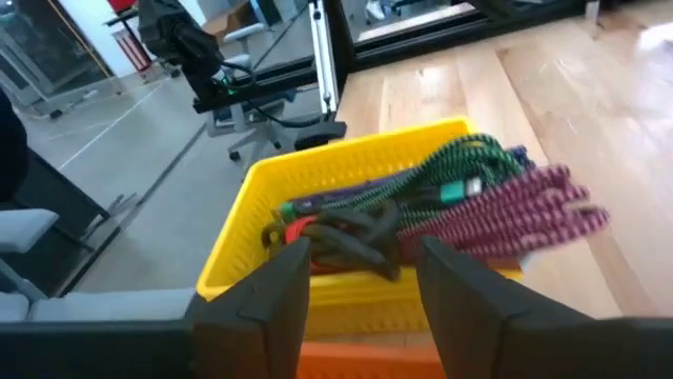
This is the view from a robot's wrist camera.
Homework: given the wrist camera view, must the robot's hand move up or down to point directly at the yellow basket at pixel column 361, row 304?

Go down to aim at the yellow basket.

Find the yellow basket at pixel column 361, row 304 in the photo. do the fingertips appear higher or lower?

In the photo, the fingertips appear higher than the yellow basket at pixel column 361, row 304.

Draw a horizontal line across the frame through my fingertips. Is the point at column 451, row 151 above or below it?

The point at column 451, row 151 appears above the fingertips in the frame.

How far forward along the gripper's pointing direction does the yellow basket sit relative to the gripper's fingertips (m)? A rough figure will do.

About 0.04 m.

